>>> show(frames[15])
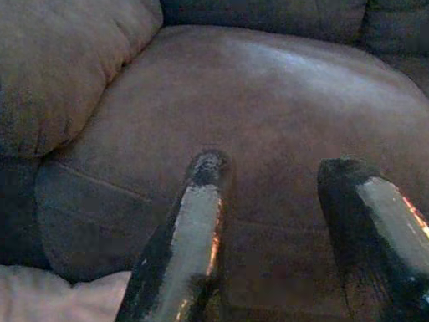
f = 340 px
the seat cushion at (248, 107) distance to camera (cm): 40
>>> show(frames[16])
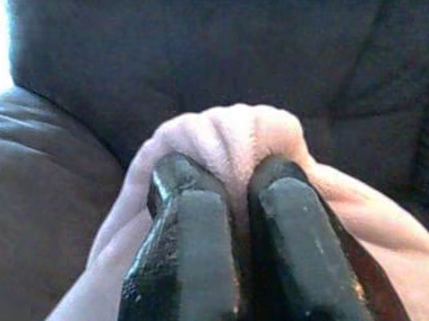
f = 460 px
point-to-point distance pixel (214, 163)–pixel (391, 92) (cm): 65
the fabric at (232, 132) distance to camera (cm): 10
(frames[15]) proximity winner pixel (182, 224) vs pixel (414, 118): pixel (182, 224)
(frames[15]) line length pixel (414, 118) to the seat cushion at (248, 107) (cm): 24
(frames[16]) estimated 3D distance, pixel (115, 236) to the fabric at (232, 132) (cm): 4
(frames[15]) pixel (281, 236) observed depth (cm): 35
